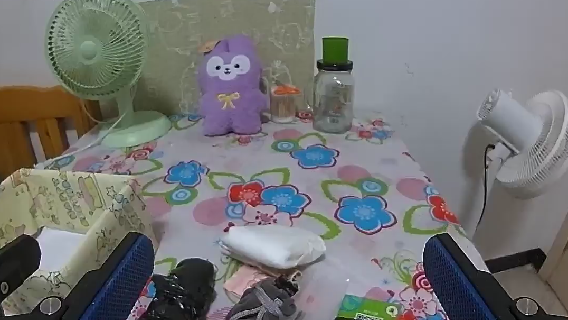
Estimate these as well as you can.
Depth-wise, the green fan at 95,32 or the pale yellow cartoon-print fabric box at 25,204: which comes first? the pale yellow cartoon-print fabric box
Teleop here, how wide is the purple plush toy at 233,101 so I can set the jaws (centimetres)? around 12.4 centimeters
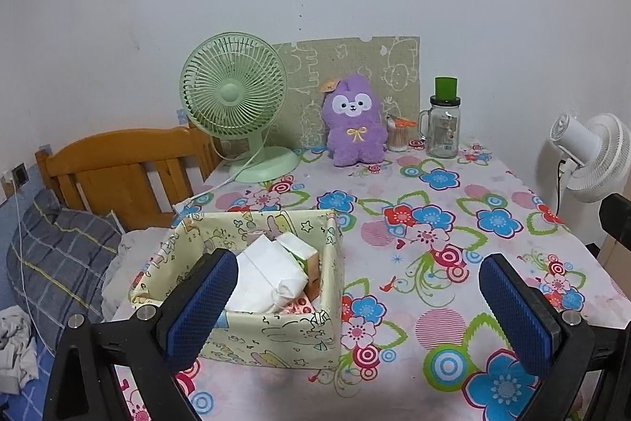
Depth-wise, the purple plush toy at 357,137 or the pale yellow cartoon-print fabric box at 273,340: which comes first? the pale yellow cartoon-print fabric box
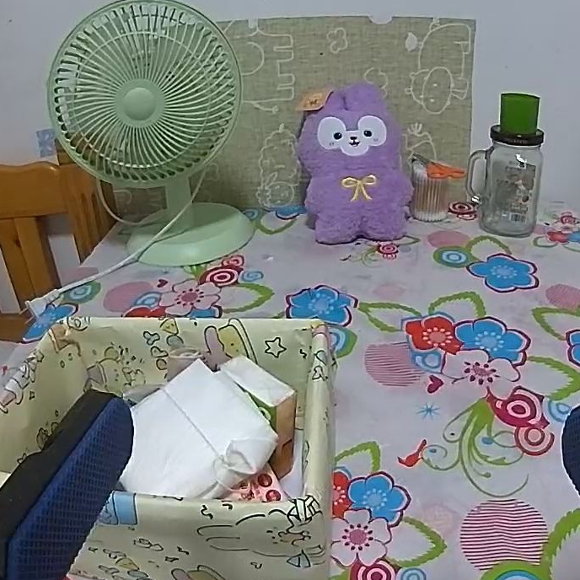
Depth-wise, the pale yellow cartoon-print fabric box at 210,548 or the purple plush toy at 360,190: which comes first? the pale yellow cartoon-print fabric box
